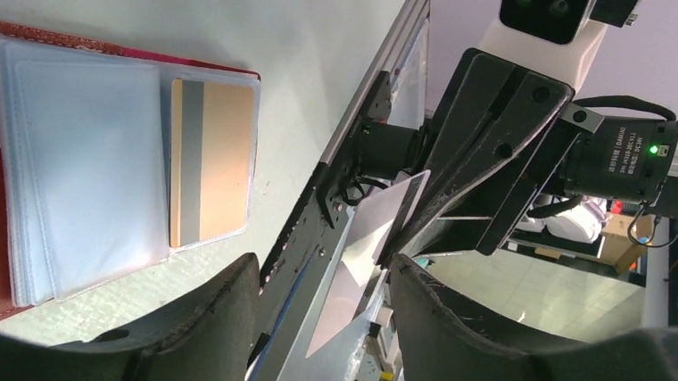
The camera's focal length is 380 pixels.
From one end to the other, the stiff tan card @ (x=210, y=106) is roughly 3.4 in.
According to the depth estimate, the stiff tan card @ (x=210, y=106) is 7.7 in from the camera.
